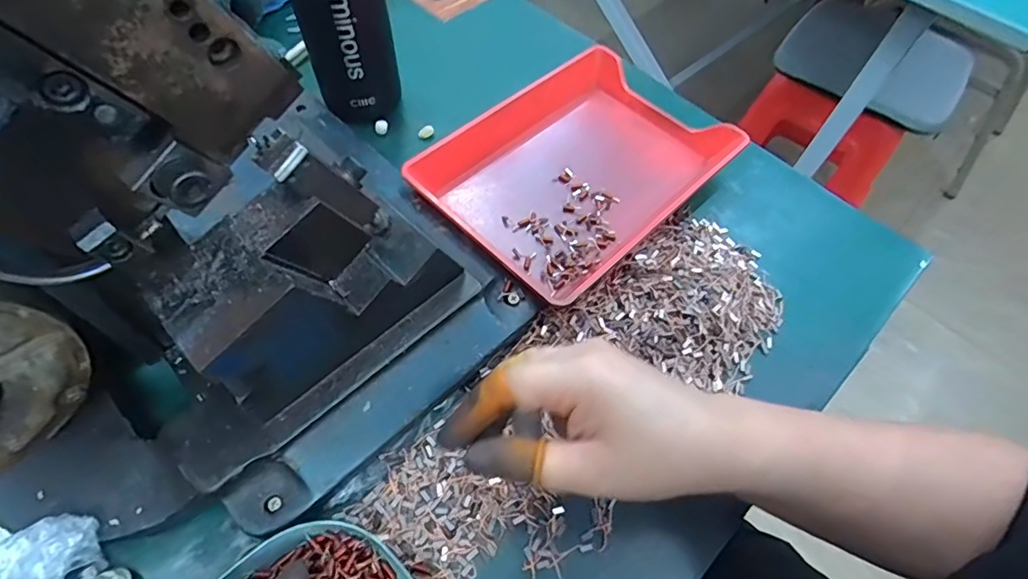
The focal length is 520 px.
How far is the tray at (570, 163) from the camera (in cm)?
44.1
